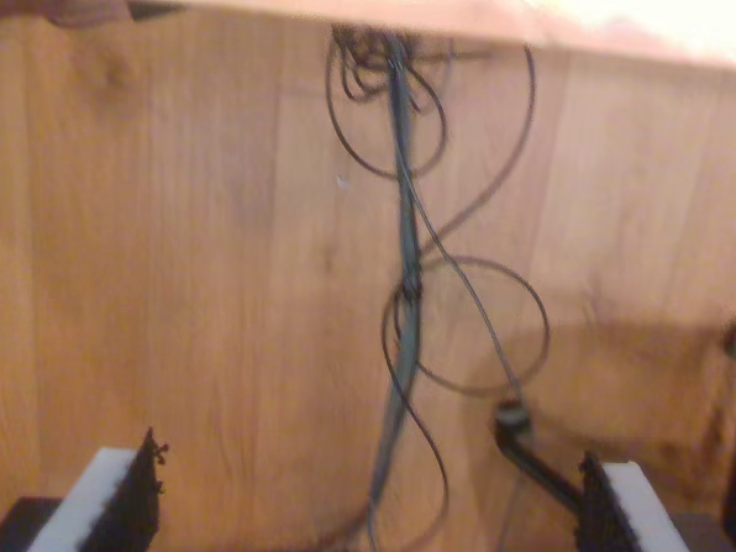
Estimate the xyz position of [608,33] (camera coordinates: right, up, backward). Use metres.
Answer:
(0.097, 0.098, -0.306)

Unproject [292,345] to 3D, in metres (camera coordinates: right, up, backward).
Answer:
(-0.069, -0.063, -0.680)

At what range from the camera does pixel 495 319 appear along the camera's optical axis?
660 mm

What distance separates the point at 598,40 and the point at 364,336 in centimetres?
40.0

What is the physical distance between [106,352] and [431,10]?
1.681 ft

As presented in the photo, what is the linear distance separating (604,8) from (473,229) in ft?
1.126

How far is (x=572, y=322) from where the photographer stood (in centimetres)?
65.9

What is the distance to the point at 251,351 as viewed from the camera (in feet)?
2.255

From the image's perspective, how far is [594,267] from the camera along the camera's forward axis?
0.637 meters

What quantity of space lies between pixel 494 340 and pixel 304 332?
0.169 m

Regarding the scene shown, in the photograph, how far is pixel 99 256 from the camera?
0.671 metres

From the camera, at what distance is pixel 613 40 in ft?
1.010

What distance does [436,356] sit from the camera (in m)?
0.681

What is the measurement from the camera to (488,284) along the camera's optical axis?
2.132 feet

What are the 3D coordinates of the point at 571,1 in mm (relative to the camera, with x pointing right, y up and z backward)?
(81, 109, -301)

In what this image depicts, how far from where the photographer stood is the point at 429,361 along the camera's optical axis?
2.244 feet
